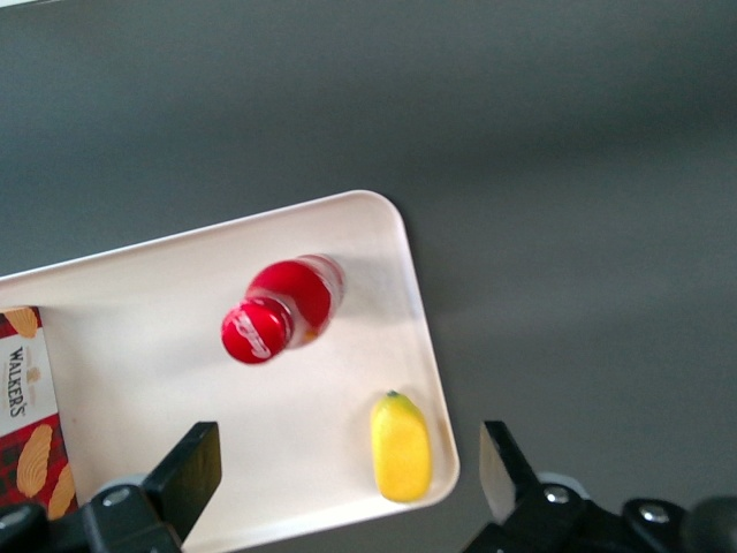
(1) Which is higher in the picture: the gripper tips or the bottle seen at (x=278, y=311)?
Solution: The bottle seen at (x=278, y=311)
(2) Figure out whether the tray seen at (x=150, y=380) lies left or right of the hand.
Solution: Left
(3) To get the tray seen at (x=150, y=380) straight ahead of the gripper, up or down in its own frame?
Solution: Down
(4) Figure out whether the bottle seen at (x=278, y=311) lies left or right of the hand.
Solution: Left
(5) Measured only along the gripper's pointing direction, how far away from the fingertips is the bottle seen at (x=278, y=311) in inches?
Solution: Approx. 1.5 inches
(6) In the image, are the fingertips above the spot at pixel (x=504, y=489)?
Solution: Yes
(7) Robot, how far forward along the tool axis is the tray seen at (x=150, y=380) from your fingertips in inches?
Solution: Approx. 8.0 inches
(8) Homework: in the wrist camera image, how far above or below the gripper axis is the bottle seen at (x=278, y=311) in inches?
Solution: 1.3 inches up
